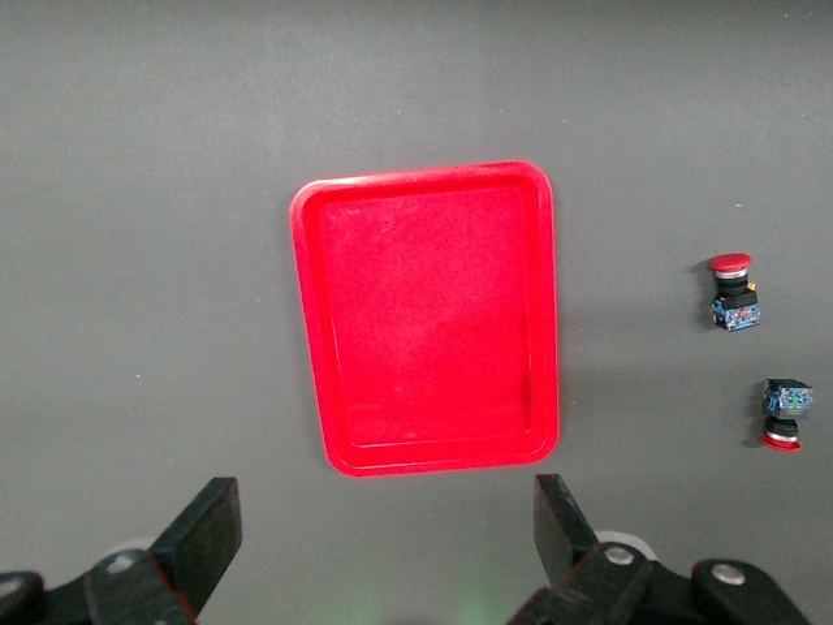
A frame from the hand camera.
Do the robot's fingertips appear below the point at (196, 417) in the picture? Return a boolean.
true
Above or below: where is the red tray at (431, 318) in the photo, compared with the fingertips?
above
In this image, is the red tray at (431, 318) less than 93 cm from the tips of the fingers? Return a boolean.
true
